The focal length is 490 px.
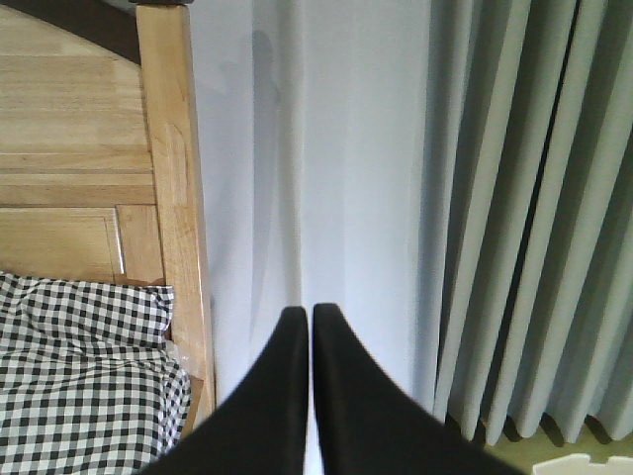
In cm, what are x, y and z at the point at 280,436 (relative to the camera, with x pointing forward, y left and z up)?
(6.6, 0.3, -3.0)

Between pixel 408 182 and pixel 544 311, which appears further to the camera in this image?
pixel 544 311

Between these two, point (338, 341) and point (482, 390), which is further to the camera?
point (482, 390)

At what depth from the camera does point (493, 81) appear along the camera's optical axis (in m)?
0.910

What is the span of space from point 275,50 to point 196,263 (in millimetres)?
379

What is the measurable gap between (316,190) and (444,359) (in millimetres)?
558

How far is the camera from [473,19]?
0.889 metres

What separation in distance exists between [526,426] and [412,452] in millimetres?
1399

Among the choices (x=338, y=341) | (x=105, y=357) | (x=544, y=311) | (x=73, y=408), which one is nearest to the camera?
(x=338, y=341)

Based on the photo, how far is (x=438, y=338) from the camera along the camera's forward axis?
1.108 metres

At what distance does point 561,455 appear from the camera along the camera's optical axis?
1.247 m

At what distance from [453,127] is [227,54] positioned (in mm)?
437

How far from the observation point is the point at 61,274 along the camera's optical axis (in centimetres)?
82.1

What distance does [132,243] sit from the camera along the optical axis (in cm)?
80.5

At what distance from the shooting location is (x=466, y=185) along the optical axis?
1.004 m

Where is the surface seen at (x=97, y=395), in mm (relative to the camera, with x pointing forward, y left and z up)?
(659, 278, -239)

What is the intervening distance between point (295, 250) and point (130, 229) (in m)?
0.279

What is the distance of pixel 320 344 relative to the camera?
9.7 cm

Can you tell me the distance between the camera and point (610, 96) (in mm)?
913

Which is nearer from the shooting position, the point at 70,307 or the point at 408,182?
the point at 70,307

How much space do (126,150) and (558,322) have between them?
993 millimetres

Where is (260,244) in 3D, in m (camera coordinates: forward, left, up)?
(0.932, 0.086, -0.055)

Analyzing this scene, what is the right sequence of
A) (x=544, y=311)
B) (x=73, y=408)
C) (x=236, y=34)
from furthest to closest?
(x=544, y=311) > (x=236, y=34) > (x=73, y=408)
